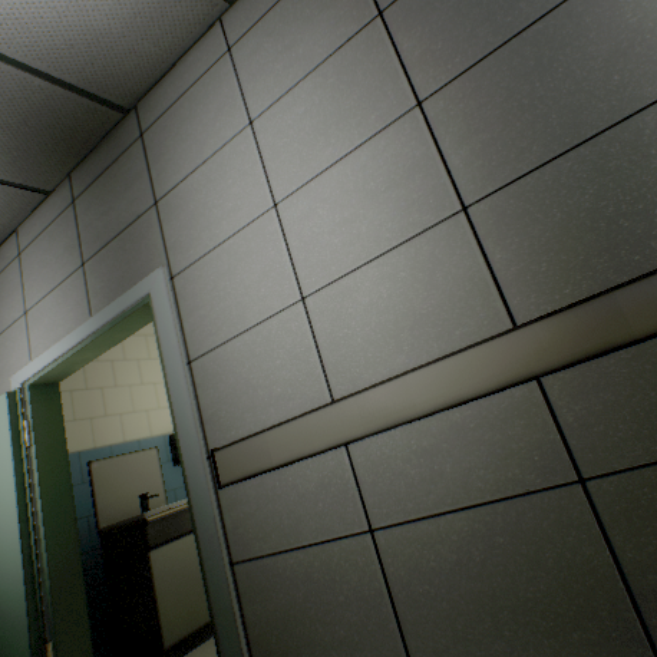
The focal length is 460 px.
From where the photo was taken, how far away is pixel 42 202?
11.7ft

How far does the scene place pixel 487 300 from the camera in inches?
61.5

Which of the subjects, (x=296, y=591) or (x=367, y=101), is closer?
(x=367, y=101)

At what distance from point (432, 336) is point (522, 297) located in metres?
0.36

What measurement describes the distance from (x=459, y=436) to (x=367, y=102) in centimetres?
140

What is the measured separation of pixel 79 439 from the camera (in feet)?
13.2

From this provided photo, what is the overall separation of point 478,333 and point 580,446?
473mm

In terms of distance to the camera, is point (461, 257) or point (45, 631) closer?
point (461, 257)

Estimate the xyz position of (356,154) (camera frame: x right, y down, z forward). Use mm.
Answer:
(126, -749, 1904)

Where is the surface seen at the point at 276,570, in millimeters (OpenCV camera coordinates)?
(-211, 1036, 2118)

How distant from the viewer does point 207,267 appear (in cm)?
245

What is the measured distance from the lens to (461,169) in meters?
1.62

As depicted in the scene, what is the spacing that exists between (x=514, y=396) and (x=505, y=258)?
0.47m

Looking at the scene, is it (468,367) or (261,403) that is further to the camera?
(261,403)

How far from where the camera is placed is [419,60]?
5.67 ft

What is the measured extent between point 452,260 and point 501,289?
211 millimetres

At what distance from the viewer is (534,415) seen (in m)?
1.47

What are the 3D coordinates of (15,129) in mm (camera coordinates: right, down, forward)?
(-1847, -1197, 2850)

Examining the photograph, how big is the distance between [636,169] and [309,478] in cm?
168

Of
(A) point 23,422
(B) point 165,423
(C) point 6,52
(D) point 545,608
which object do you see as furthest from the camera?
(B) point 165,423

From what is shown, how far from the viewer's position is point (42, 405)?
3555 millimetres

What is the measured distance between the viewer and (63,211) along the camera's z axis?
3382 millimetres

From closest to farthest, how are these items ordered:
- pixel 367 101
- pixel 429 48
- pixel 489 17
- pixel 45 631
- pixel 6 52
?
pixel 489 17 < pixel 429 48 < pixel 367 101 < pixel 6 52 < pixel 45 631
